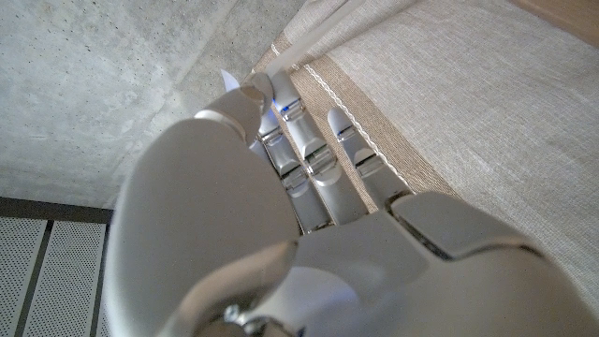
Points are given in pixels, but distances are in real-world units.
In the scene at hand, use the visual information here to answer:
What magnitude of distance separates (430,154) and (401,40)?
0.819ft

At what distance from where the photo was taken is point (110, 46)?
0.604 meters

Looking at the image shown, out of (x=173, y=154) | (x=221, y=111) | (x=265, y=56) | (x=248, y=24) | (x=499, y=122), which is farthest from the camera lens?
(x=265, y=56)

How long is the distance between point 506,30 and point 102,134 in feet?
3.886

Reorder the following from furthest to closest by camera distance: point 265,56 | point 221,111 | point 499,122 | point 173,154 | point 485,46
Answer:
point 265,56, point 485,46, point 499,122, point 221,111, point 173,154

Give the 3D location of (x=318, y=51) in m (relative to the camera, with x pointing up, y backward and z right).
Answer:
(0.334, -0.622, 0.070)

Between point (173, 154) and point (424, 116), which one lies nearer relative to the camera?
point (173, 154)

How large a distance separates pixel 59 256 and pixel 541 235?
1.489m

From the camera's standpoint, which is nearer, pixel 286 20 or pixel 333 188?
pixel 333 188

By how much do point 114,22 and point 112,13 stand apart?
2.1cm

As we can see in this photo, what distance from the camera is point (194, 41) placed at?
0.667 m

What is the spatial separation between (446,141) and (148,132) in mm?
1008

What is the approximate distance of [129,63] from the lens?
651 mm

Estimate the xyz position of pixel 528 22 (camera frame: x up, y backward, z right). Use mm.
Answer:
(224, -338, 377)

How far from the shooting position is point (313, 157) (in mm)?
112

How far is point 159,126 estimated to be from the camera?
858mm

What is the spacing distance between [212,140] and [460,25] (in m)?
0.534

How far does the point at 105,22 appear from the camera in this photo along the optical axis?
22.07 inches

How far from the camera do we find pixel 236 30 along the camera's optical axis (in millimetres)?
680

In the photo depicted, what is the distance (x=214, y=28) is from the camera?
0.657 metres

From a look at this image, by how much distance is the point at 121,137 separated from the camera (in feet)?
2.735

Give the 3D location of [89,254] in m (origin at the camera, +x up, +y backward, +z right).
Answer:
(-0.345, -0.971, -0.959)
